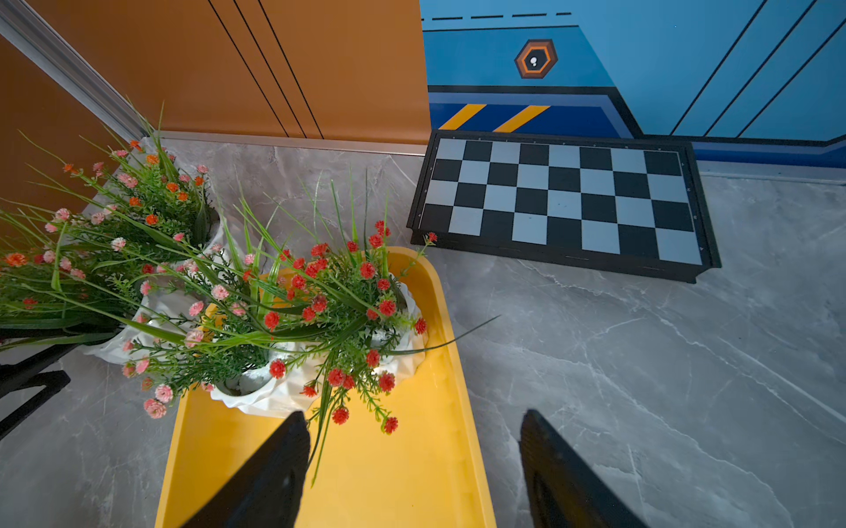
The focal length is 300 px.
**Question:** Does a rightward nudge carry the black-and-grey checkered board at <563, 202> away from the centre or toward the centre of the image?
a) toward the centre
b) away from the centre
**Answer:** b

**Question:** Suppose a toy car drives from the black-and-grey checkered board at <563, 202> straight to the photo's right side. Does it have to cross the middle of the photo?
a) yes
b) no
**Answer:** b

